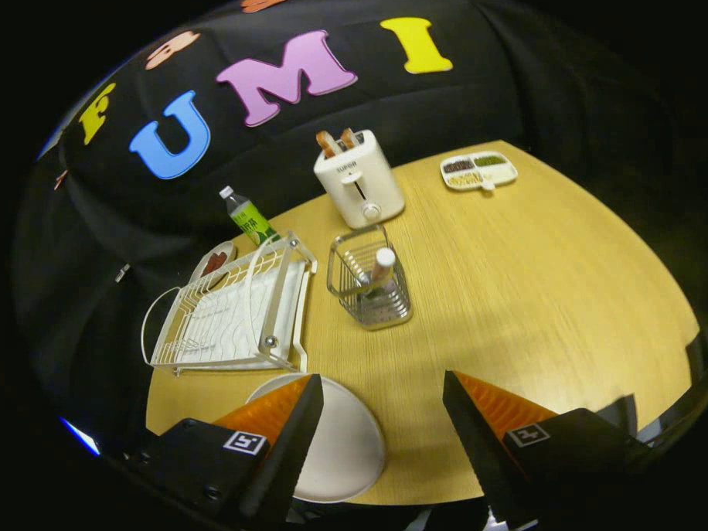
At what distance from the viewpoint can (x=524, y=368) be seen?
191mm

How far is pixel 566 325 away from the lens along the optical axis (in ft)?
0.632

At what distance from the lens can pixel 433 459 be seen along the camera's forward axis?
16.5cm

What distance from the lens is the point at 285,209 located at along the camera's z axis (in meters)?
0.830

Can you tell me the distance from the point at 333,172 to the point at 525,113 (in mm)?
810

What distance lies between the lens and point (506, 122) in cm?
62.2

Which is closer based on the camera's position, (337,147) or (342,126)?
(337,147)

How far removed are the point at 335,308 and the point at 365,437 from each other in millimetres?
222

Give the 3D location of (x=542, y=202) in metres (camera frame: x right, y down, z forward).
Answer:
(0.314, -0.131, 0.331)

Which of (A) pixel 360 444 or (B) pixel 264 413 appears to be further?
(A) pixel 360 444

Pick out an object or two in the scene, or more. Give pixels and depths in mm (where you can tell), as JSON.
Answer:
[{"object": "divided snack tray", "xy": [478, 171], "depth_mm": 450}, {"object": "white dish rack", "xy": [233, 311], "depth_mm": 499}, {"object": "small dish", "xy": [213, 262], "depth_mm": 714}, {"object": "green-labelled bottle", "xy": [249, 216], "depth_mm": 541}, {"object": "wire basket", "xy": [369, 277]}, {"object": "white plate", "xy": [343, 446], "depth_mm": 212}]

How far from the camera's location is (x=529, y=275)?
0.261 meters

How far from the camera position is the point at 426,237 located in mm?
406

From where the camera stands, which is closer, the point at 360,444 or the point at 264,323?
the point at 360,444

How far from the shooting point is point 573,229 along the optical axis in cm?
26.3

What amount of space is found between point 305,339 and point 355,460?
21.2 cm

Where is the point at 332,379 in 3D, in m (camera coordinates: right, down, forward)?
(-0.030, 0.164, 0.289)

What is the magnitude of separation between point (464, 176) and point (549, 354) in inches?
16.73
